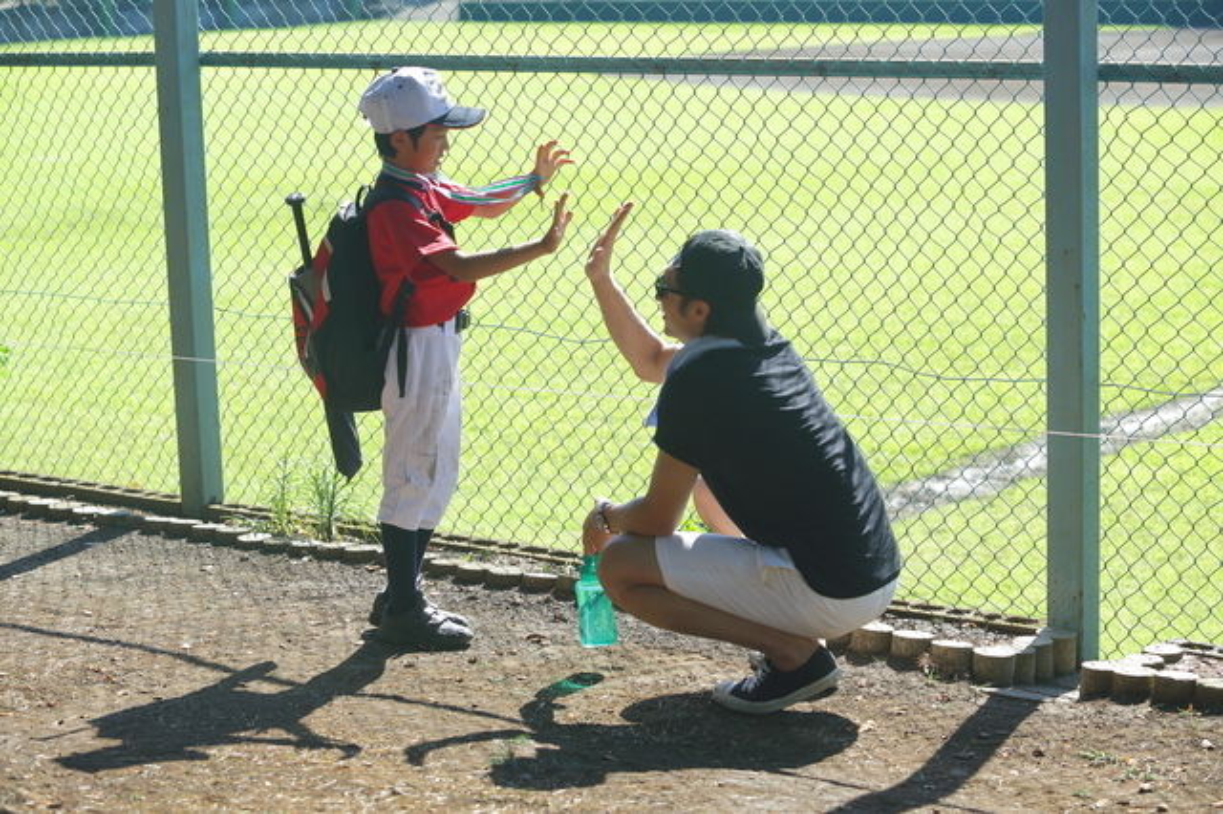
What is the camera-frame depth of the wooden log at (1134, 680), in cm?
880.5
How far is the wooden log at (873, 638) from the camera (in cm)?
961.7
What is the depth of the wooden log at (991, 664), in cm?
910.2
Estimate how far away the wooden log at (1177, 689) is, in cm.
869.5
